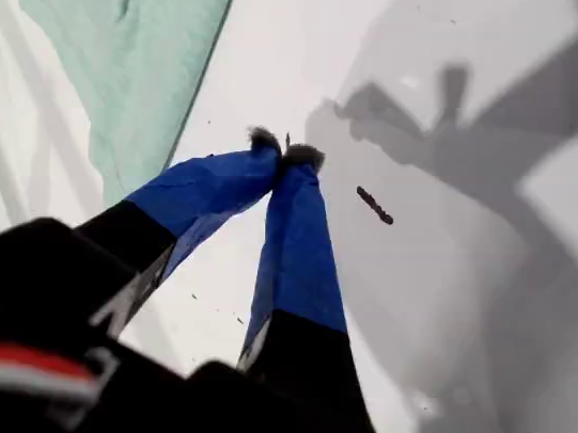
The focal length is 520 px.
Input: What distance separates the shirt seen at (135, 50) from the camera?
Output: Looks like 22.5 centimetres.
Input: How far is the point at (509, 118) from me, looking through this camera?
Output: Roughly 12.0 centimetres from the viewpoint.
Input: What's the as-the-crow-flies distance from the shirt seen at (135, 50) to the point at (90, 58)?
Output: Just about 5.6 centimetres.
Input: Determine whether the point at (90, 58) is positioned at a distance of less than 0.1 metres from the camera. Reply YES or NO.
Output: NO.
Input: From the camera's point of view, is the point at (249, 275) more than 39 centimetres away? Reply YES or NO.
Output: NO.
